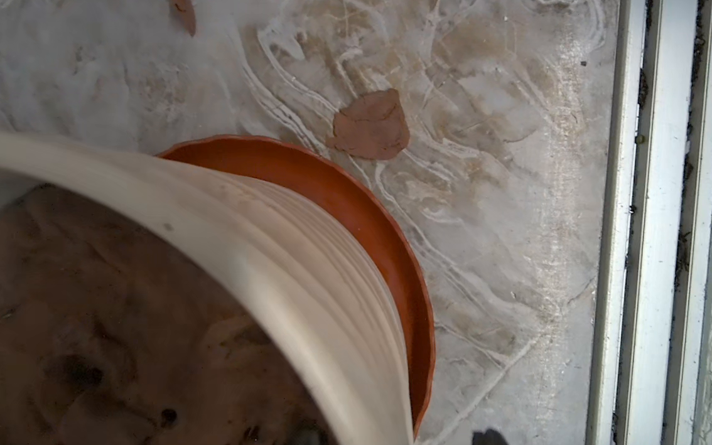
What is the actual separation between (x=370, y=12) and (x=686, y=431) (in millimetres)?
301

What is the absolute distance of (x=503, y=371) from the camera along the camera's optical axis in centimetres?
24.8

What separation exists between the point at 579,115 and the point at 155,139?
0.253 metres

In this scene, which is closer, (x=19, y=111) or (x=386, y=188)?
(x=386, y=188)

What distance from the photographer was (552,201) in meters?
0.239

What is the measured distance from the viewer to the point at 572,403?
244mm

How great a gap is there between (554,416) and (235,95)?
0.262 m

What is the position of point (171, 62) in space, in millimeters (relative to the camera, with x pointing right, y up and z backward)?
(-108, 89, -263)

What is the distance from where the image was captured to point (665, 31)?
0.227 m

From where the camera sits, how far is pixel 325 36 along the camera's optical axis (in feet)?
0.823

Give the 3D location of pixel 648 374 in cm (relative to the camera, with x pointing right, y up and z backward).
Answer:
(17.6, -8.5, -23.7)

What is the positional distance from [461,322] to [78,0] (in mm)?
291

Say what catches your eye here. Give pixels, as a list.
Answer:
- cream ribbed ceramic pot [302, 278]

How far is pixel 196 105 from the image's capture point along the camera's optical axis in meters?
0.262

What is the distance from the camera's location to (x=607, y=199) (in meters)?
0.237

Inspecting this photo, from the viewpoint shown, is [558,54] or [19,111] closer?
[558,54]

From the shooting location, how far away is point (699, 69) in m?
0.232
